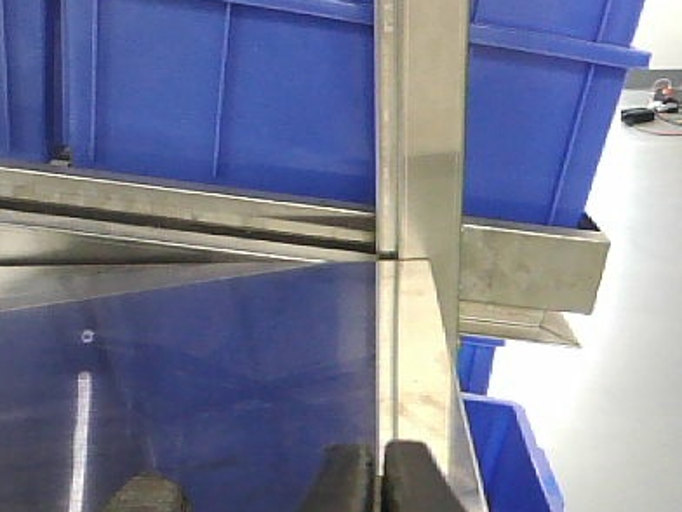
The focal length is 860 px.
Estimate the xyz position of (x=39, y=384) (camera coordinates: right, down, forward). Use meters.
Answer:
(-0.167, 0.071, 0.483)

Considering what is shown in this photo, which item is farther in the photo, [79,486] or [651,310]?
[651,310]

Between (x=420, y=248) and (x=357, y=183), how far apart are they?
0.110 m

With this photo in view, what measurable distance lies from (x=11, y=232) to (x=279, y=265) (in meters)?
0.197

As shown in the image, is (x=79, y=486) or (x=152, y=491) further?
(x=79, y=486)

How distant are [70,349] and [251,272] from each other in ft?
0.499

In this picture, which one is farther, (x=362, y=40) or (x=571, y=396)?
(x=571, y=396)

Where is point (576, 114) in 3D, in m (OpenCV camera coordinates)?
(0.193, -0.116, 0.704)

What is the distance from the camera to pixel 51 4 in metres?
0.719

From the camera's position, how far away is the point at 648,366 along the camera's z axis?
206.4cm

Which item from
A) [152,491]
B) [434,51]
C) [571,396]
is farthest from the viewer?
[571,396]

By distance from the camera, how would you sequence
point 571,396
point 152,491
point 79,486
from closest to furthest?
1. point 152,491
2. point 79,486
3. point 571,396

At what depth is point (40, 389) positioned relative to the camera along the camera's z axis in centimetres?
47.7

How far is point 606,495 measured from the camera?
1624 mm

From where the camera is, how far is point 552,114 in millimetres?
704

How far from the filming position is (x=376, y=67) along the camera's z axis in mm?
606

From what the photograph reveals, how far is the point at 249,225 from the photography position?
2.263ft

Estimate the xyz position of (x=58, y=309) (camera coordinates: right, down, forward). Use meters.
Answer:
(-0.186, 0.035, 0.577)

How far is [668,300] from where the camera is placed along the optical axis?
2.401 m

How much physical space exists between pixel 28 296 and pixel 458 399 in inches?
12.26

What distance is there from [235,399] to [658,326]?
2015mm

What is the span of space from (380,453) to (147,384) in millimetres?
146

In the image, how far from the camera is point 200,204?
0.683m
